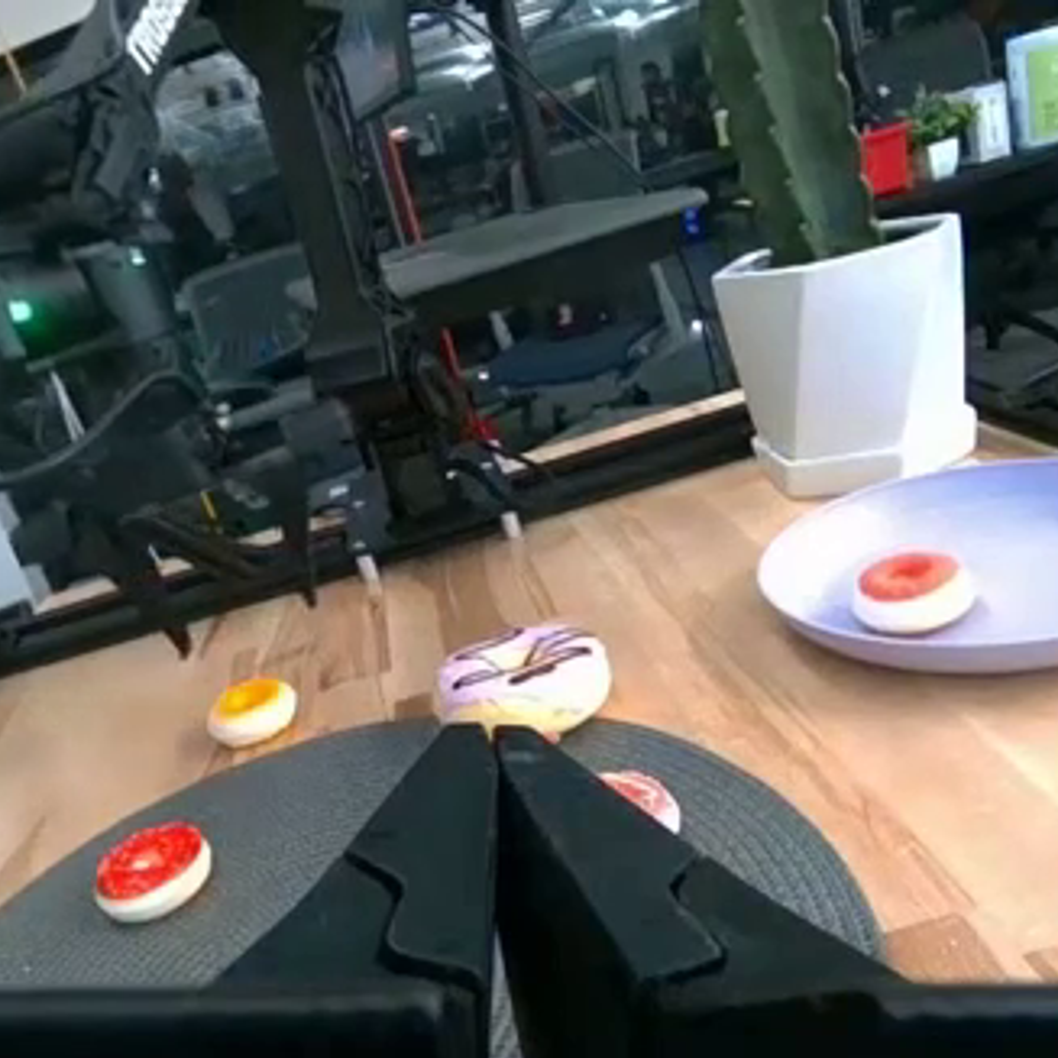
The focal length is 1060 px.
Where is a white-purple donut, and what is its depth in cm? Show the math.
Position in the image: (522, 681)
Endpoints: (438, 679), (609, 679)
Apparent span = 609 - 438 = 171 px
Physical span ≈ 7.8 cm
Depth = focal length × physical span / apparent span = 1060 × 7.8 / 171 = 48.4 cm
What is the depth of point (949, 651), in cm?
41.2
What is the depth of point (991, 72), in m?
2.321
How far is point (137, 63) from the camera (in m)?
0.522
